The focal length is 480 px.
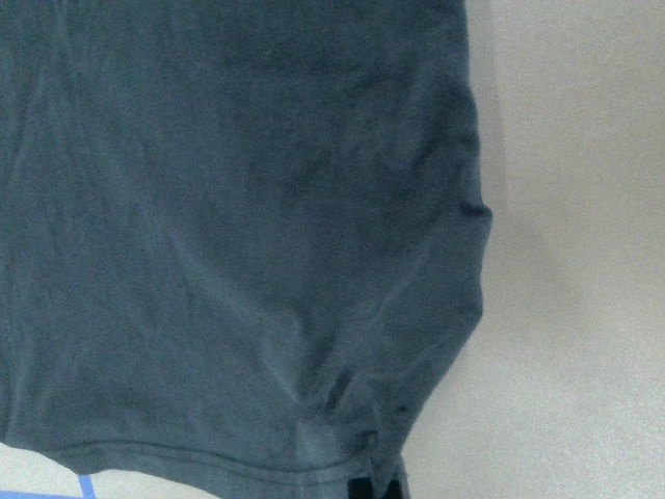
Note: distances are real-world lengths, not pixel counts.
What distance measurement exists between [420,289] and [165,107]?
14.9cm

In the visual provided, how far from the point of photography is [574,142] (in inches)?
7.55

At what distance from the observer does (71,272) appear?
26.8 cm

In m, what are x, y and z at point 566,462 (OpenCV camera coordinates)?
(0.107, 0.099, 0.220)

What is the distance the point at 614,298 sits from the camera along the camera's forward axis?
200 mm

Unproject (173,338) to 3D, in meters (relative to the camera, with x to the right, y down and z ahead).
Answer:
(-0.086, 0.049, 0.258)

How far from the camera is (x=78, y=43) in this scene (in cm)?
23.6

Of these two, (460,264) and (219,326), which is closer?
(460,264)

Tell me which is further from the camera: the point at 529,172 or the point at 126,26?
the point at 126,26

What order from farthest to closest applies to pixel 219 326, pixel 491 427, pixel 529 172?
pixel 219 326 > pixel 491 427 > pixel 529 172

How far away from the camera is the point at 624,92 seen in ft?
0.602

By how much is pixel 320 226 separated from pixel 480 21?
108 mm

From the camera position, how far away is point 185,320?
25.4 cm

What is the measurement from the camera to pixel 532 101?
193 millimetres

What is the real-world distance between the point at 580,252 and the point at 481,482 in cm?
12.2

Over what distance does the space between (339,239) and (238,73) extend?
0.089 m

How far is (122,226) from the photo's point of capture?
0.254 meters

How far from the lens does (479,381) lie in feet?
0.734

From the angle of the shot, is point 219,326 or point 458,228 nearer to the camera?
point 458,228

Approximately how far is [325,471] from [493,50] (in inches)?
8.09

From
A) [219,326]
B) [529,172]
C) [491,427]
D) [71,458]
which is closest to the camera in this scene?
[529,172]

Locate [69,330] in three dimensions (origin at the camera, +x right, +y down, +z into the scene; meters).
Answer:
(-0.153, 0.048, 0.278)

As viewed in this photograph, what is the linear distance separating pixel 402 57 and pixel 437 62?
0.015 m
